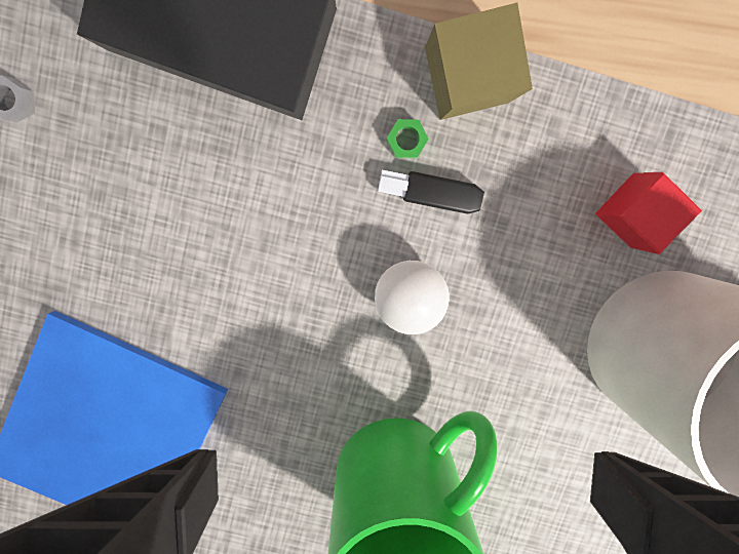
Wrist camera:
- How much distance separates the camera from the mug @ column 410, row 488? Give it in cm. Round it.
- The mug @ column 410, row 488 sits about 23 cm away.
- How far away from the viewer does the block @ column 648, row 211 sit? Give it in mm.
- Close to 246 mm.
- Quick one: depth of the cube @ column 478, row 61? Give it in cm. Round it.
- The camera is 22 cm from the cube @ column 478, row 61.
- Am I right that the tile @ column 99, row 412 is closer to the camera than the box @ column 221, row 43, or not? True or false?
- false
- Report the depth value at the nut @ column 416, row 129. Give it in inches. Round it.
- Roughly 10 in.
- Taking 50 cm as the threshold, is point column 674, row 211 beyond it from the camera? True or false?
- false
